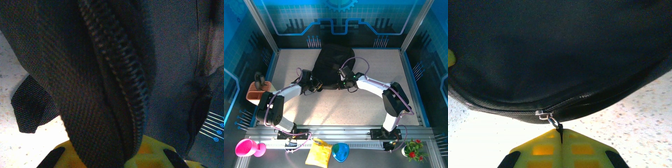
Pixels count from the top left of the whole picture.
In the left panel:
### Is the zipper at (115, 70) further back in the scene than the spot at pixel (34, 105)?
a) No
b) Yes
a)

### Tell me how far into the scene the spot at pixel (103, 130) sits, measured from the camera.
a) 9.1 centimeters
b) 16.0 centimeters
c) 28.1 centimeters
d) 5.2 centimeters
d)

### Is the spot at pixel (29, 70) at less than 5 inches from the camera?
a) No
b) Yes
b)

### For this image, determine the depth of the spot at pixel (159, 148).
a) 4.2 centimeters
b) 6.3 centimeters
b)

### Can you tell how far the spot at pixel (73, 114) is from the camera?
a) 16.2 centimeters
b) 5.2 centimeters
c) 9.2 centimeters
b)

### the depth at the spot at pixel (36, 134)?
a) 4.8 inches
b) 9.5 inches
a)

